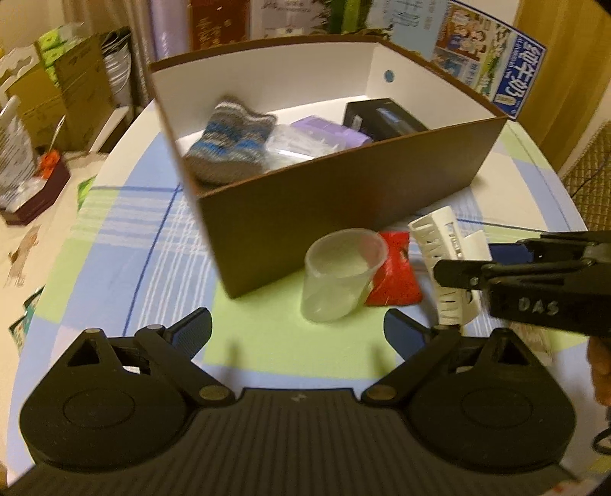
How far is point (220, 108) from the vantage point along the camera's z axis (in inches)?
12.49

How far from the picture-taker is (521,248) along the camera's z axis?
0.517ft

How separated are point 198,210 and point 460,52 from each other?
1.981ft

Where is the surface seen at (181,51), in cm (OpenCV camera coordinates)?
(-60.2, -98.4, 113.4)

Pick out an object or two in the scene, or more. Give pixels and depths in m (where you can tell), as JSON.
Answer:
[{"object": "checked cloth", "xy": [133, 244], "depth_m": 0.245}, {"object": "black case", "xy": [385, 118], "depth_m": 0.320}, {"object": "open box", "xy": [381, 198], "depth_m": 0.222}, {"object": "purple pack", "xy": [332, 134], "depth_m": 0.329}, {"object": "clear bag", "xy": [294, 145]}, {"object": "striped knit sock", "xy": [229, 141], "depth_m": 0.303}]

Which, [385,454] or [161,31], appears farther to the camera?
[161,31]

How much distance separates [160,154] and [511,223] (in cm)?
47.0

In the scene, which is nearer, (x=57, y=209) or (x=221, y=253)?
(x=221, y=253)

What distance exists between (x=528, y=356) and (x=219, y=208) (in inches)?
5.68

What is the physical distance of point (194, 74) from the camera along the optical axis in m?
0.280

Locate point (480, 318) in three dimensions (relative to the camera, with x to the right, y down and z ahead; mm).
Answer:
(175, 73, 225)

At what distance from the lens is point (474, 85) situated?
18.38 inches

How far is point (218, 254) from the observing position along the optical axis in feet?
0.545

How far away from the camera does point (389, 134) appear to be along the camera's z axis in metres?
0.301

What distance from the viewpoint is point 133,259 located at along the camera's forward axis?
23.5 centimetres

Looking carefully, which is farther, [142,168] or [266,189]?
[142,168]

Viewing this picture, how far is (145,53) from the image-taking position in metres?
1.063

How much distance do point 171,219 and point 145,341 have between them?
0.208 meters
